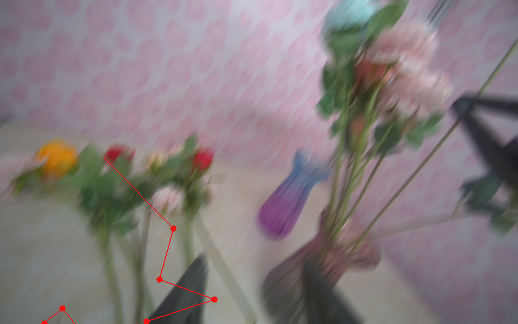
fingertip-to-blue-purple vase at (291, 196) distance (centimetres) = 38
